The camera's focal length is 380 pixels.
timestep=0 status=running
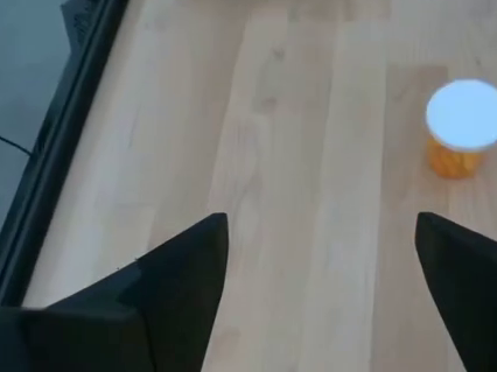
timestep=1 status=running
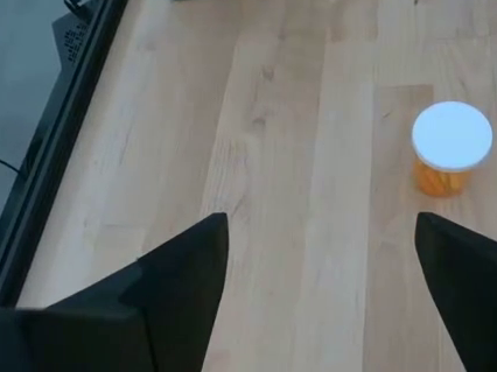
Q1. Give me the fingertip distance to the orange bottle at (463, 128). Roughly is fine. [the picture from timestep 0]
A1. 14 centimetres from the fingertips.

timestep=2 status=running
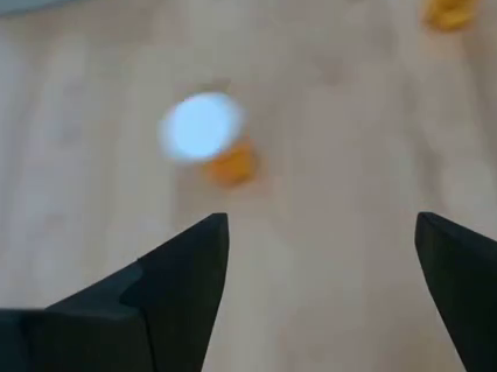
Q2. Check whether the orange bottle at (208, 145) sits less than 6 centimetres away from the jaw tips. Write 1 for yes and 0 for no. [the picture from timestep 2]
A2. 0

